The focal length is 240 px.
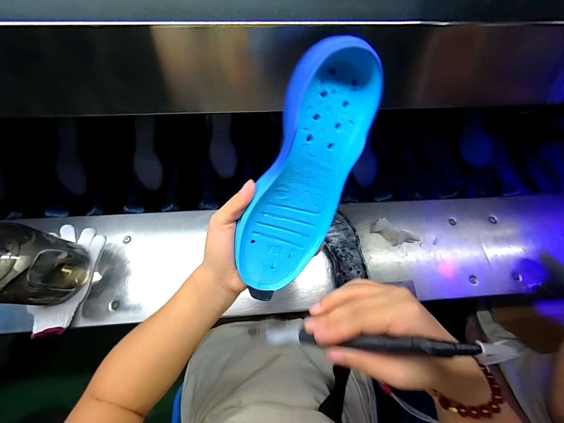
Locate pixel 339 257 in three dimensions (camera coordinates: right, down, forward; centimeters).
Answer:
(12.5, 10.0, 52.4)

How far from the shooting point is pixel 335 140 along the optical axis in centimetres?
22.4

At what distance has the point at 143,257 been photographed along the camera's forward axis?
1.743 ft

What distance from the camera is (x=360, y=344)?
187 millimetres

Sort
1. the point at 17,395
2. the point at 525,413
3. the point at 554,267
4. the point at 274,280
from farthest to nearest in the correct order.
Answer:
1. the point at 17,395
2. the point at 554,267
3. the point at 525,413
4. the point at 274,280

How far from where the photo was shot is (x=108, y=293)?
49.8cm

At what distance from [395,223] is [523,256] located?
332mm

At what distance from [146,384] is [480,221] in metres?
0.753

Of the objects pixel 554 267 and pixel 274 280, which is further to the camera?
pixel 554 267

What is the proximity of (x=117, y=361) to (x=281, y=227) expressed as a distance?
21.6cm

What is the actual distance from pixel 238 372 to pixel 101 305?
0.320m

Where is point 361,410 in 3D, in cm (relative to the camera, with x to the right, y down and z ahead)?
(13.0, 32.5, 39.4)

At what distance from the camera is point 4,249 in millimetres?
357

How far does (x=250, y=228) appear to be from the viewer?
23.6 cm

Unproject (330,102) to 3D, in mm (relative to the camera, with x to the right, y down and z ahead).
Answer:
(42, -95, 210)

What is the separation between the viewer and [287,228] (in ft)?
0.818

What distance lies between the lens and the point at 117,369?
243mm

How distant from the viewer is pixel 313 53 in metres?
0.191

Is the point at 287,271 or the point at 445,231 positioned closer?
the point at 287,271

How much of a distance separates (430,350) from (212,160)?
2.035 ft

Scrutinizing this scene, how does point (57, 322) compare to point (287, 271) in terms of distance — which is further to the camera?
point (57, 322)

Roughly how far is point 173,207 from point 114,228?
0.129 m

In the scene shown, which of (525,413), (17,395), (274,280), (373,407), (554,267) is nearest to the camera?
(274,280)
